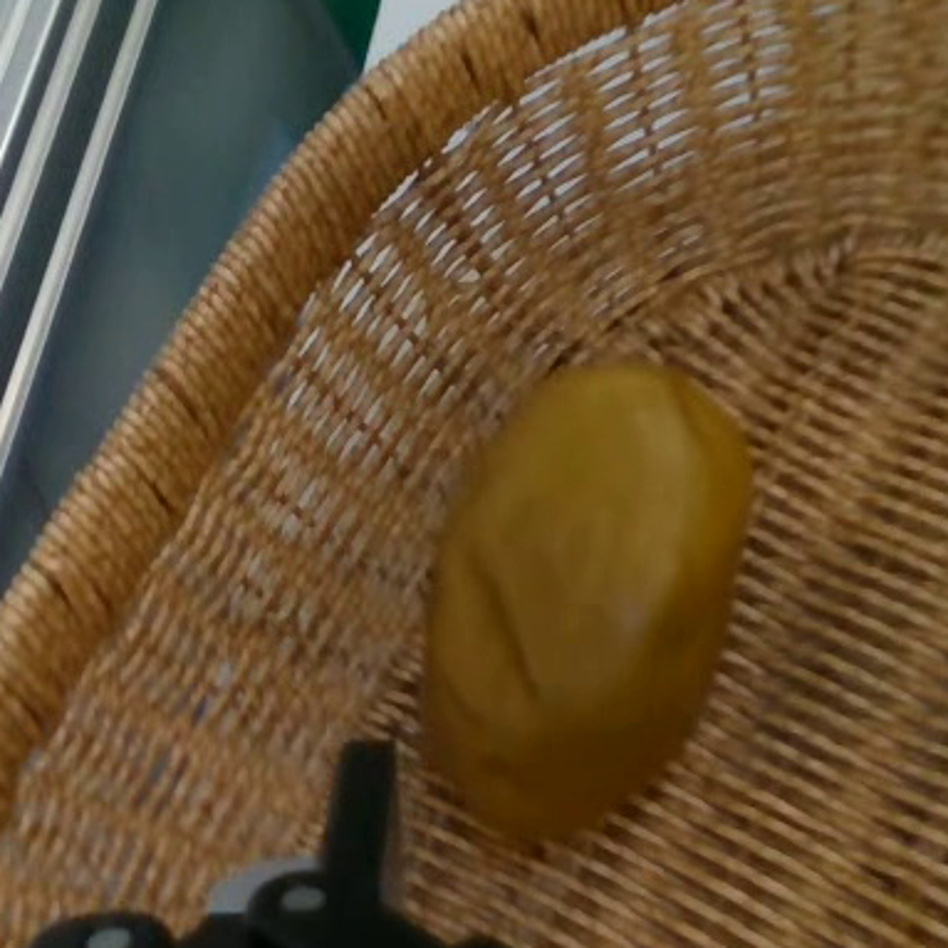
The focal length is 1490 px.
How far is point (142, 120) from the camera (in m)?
0.59
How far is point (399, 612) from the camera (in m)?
0.32
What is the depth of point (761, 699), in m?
0.30
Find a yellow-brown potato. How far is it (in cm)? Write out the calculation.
Pixel: (590, 592)
Edge pixels: (529, 839), (630, 360)
Apparent span = √((630 - 529)² + (839 - 360)²) = 490 px
Real span ≈ 9.1 cm
Depth = focal length · real span / apparent span = 1490 · 9.1 / 490 = 27.7 cm
